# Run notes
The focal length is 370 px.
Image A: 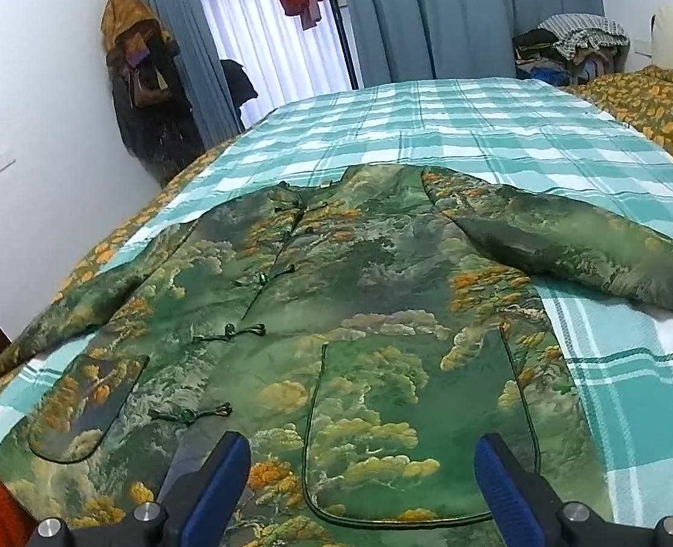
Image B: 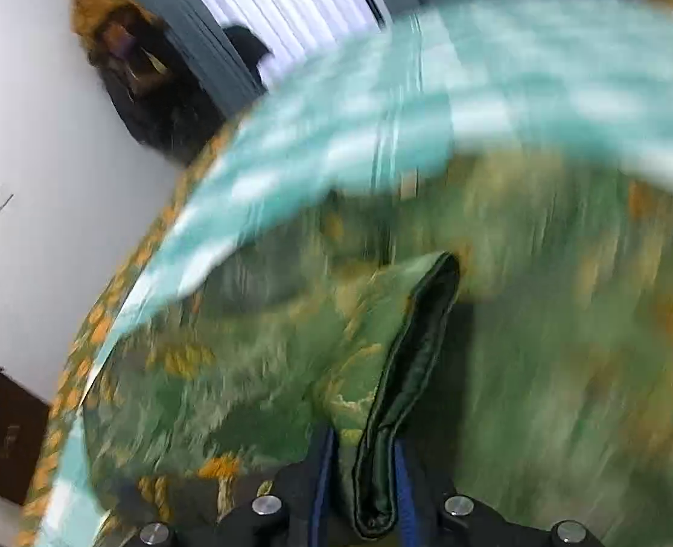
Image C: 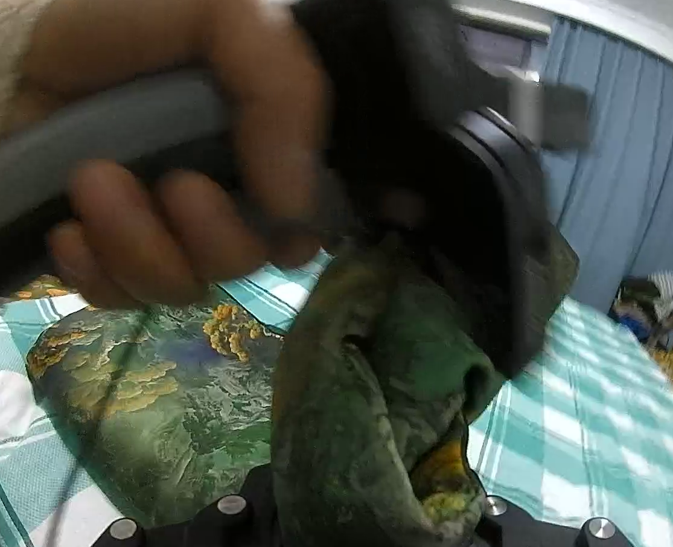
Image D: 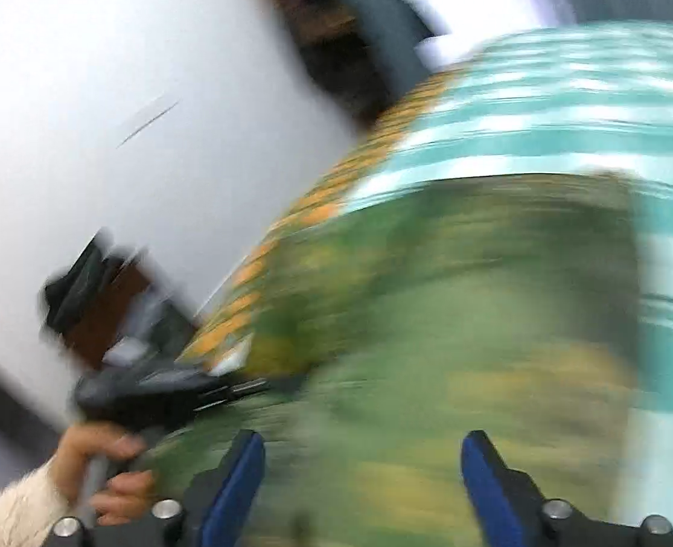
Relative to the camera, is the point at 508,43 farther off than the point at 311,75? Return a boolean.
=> false
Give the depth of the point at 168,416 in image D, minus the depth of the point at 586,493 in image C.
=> -0.11 meters
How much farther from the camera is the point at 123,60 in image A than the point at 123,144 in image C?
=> 1.80 meters
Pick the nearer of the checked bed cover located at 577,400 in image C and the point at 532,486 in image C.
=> the point at 532,486 in image C
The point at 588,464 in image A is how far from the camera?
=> about 0.15 meters
